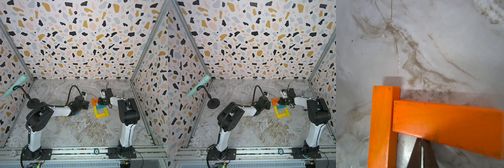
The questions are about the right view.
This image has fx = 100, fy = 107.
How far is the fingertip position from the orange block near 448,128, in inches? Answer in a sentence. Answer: The distance from the fingertips to the orange block near 448,128 is 1.3 inches.
